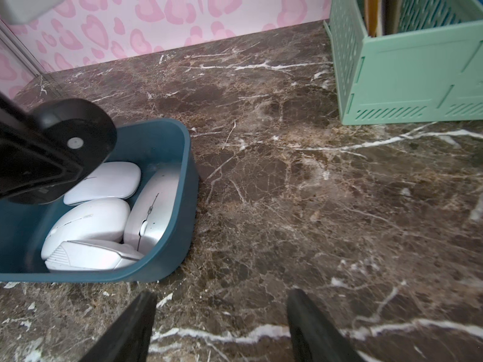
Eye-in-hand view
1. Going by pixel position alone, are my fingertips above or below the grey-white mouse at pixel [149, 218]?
below
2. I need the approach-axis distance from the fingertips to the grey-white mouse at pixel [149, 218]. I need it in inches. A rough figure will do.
5in
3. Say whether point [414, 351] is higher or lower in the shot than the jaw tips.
lower
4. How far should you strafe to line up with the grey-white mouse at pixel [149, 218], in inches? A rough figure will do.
left 3in
